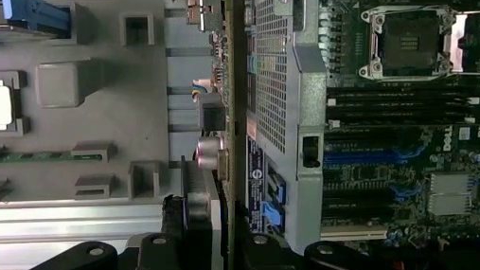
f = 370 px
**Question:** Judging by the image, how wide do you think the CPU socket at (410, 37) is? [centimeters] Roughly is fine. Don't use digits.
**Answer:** Eight centimetres.

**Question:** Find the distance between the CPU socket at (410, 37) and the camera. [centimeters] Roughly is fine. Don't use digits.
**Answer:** Thirty-seven centimetres.

